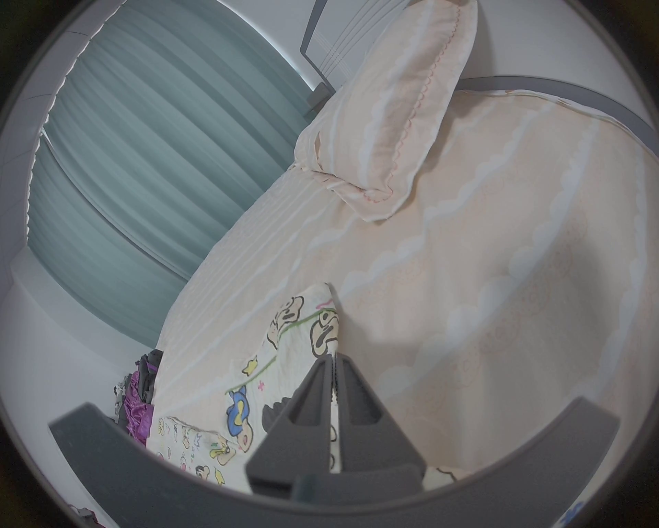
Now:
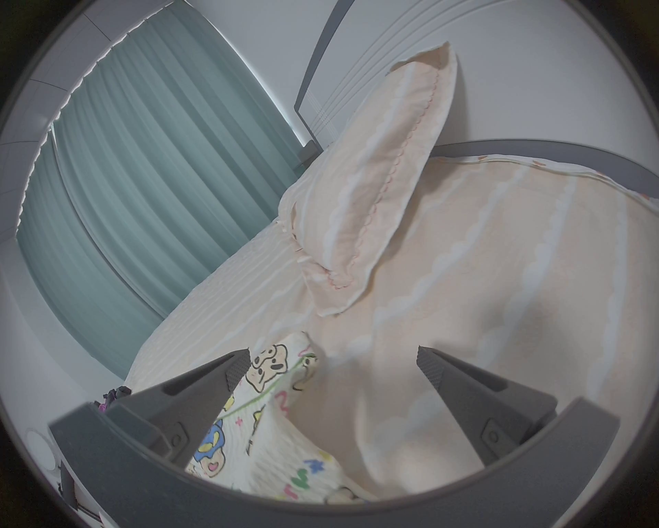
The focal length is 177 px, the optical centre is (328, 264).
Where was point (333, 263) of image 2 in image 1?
[370, 177]
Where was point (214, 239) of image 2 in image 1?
[229, 195]
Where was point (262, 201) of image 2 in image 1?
[274, 152]
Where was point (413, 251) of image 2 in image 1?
[453, 163]
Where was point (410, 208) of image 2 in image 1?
[442, 130]
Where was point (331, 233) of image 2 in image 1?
[366, 147]
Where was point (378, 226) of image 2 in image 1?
[414, 139]
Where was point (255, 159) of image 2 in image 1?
[262, 109]
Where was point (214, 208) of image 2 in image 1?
[225, 165]
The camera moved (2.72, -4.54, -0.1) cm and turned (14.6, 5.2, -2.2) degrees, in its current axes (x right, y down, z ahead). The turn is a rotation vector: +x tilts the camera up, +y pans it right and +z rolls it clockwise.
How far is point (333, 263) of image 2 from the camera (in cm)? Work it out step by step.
Same point in image 1: (370, 177)
Lens distortion: too large to triangulate
Depth by eye ≈ 21.2 cm
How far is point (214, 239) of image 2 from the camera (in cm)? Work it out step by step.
Same point in image 1: (229, 195)
Lens distortion: too large to triangulate
Depth by eye ≈ 113.5 cm
